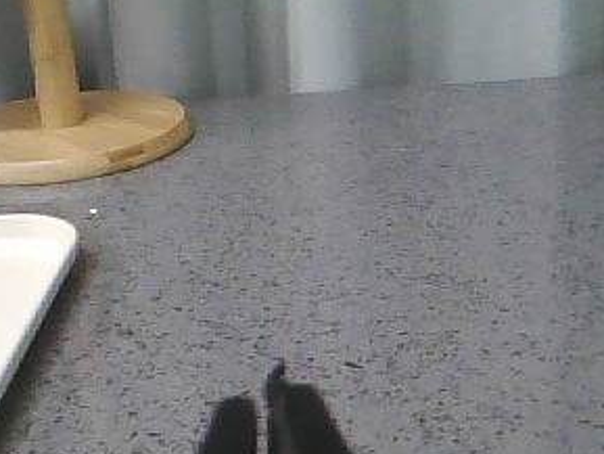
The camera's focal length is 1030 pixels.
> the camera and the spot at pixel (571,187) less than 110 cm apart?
Yep.
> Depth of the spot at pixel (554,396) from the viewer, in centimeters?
32.2 cm.
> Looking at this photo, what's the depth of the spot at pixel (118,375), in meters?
0.345 m.
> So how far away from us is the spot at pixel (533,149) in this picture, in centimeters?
53.8 cm.
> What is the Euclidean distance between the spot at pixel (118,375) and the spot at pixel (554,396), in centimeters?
14.1 cm.
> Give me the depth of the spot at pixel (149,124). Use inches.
22.7 in.
